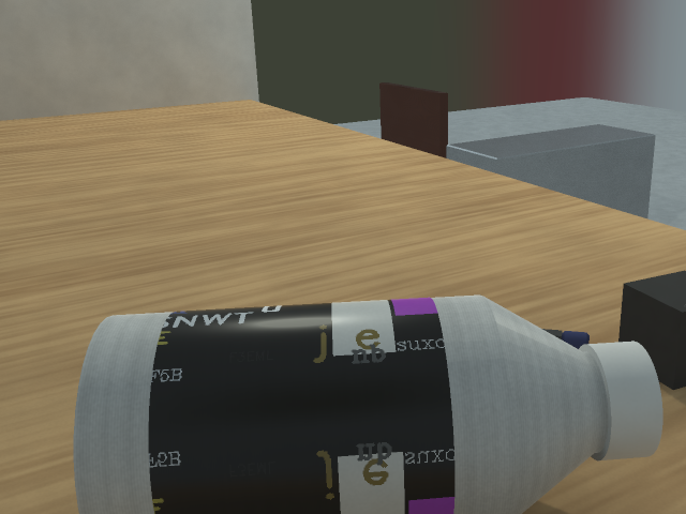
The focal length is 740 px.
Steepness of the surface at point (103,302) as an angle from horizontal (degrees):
0
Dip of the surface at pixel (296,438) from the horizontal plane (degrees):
62
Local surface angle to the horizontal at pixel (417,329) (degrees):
18
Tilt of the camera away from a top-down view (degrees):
71
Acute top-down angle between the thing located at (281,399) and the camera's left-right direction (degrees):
1
